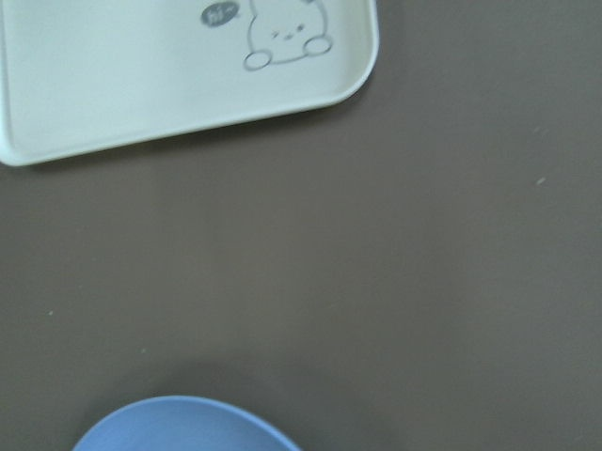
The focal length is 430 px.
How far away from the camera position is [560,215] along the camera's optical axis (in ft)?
0.845

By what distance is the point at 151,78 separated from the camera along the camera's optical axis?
0.327m

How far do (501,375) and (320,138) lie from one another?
0.617ft

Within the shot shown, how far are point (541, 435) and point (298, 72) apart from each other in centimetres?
27.4

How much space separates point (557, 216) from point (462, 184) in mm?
57

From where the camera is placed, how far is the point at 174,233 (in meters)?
0.321

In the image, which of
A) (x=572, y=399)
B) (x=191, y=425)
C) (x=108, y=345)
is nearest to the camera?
(x=572, y=399)

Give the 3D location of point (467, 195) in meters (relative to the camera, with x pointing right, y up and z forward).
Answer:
(0.103, 0.018, 0.271)

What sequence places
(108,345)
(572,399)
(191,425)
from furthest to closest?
1. (108,345)
2. (191,425)
3. (572,399)

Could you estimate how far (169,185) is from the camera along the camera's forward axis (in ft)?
1.059

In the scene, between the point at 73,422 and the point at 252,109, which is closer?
the point at 252,109

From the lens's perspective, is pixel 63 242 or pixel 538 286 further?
pixel 63 242

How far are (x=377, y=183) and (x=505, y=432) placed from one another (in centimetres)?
17.1

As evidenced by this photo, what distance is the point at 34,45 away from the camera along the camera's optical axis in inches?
14.07

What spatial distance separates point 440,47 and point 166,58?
195mm

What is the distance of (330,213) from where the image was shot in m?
0.292

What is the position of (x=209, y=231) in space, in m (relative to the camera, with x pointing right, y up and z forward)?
(-0.067, -0.005, 0.314)

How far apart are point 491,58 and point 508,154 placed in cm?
6.0

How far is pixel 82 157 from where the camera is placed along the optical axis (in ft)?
1.129

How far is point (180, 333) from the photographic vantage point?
0.319 m

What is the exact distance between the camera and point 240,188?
12.15 inches

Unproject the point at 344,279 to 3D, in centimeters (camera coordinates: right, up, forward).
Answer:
(2.8, -3.7, 28.9)

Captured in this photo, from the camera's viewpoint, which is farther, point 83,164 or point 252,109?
point 83,164
